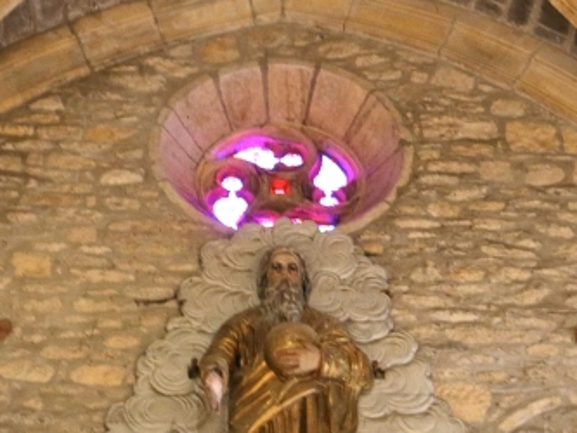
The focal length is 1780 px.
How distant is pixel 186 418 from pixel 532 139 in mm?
2490

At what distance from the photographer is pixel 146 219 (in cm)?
887

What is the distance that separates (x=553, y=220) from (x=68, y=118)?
8.46ft

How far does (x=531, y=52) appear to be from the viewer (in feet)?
31.3

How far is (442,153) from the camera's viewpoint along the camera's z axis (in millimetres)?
9185

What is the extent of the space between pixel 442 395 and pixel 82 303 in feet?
5.83

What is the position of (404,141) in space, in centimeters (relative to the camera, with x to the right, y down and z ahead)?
(60, -39, 925)

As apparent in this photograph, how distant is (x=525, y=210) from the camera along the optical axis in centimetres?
892

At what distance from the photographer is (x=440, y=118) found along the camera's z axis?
938 centimetres

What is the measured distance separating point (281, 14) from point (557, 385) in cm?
284

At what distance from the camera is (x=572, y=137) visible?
929 centimetres

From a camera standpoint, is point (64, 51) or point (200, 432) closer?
point (200, 432)

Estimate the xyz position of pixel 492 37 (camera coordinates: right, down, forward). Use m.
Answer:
(1.10, -0.97, 9.61)

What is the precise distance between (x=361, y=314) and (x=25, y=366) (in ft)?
5.25

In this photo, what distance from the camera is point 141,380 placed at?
820cm

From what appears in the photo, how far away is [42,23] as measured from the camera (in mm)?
9569

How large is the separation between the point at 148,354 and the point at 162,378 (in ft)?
0.51

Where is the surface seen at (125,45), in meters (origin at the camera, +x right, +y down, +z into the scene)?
(-0.88, -0.92, 9.66)

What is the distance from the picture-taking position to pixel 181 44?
976 centimetres
